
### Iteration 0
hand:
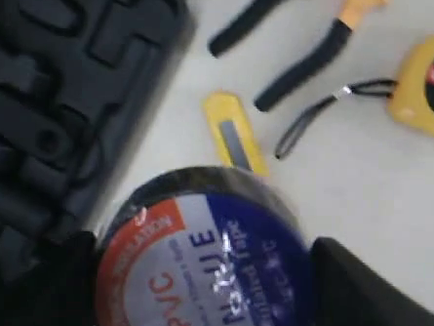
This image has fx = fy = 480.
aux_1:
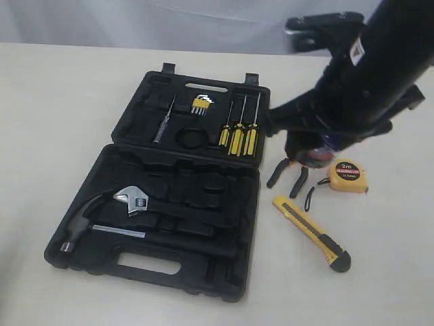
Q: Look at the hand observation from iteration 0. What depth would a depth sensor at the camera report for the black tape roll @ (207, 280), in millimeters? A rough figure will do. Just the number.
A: 109

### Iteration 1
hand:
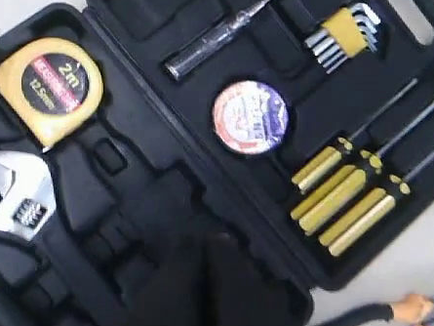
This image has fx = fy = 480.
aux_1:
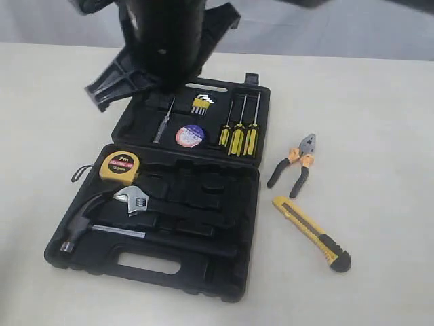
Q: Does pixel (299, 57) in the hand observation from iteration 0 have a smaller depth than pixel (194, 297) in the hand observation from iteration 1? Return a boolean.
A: false
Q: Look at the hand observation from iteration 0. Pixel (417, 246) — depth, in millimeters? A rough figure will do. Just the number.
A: 306
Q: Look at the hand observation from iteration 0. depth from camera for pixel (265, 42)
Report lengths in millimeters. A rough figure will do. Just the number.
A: 287
